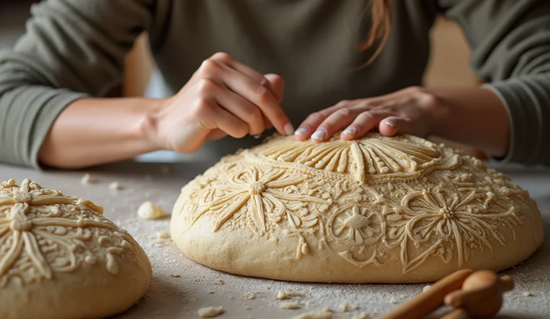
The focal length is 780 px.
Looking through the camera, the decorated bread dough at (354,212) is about 26.4 inches away.
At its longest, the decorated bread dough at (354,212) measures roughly 12.6 inches.
